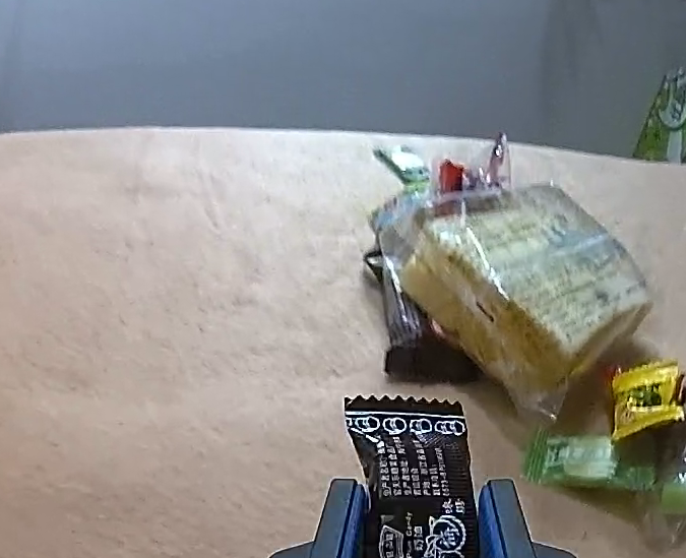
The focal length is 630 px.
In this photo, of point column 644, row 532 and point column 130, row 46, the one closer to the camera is point column 644, row 532.
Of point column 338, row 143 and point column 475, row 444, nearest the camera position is point column 475, row 444.
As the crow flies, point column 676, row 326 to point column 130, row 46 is 69.2 cm.
